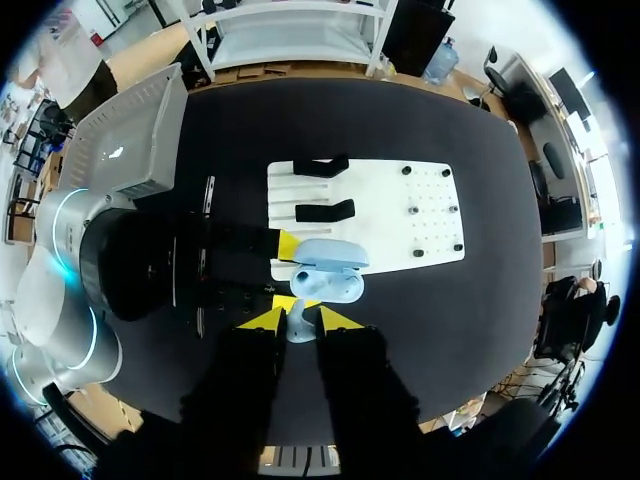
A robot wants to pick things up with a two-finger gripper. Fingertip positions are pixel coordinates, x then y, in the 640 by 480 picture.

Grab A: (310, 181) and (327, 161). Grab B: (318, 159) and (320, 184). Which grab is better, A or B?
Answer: B

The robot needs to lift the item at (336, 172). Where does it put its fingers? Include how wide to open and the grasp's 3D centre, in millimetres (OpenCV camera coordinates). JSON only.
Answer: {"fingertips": [[317, 157], [320, 186]], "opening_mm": 42, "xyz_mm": [15, -82, 270]}

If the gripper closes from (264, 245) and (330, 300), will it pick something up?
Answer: No

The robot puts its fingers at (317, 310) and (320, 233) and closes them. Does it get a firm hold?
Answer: Yes

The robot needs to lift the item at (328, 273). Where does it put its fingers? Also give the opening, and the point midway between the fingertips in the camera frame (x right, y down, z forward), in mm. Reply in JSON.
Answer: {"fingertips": [[276, 271], [370, 272]], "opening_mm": 70, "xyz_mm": [12, 28, 152]}

